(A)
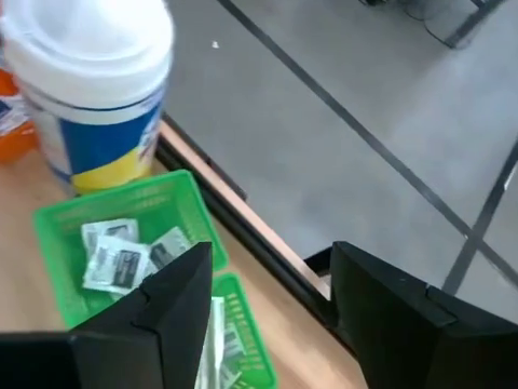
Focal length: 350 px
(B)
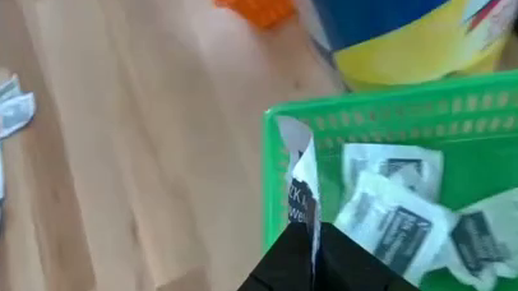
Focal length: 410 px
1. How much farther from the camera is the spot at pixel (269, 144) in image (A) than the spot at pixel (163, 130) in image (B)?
1.32 m.
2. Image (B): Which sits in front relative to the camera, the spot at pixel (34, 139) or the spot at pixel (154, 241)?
The spot at pixel (154, 241).
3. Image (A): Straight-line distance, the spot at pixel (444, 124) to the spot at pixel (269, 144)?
1.26 m.
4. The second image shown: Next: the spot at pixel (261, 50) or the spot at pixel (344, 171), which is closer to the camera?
The spot at pixel (344, 171).
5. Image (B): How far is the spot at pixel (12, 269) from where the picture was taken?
0.32 m.
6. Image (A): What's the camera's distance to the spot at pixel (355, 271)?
0.09 m.
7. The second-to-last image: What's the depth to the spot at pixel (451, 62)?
2.57 m.
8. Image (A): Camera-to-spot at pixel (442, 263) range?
1.73 m.
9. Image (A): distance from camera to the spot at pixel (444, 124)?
2.21 m.
